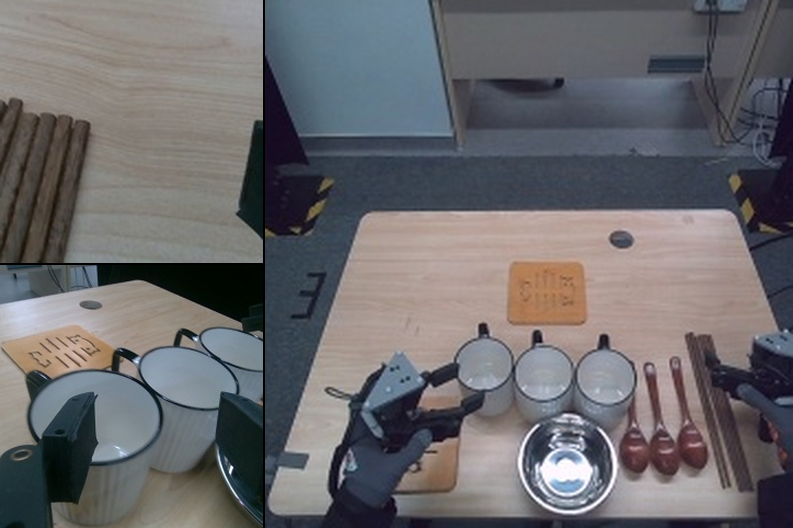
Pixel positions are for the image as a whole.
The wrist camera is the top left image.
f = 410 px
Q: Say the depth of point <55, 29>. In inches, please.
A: Approximately 8.4 inches.
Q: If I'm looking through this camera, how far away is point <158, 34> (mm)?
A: Roughly 221 millimeters from the viewpoint.
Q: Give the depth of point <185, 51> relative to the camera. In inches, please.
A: 8.4 inches, roughly.
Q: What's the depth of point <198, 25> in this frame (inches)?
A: Somewhere near 9.0 inches.
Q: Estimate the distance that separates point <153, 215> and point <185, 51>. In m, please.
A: Just about 0.094 meters.
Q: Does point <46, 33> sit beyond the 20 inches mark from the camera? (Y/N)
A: N.
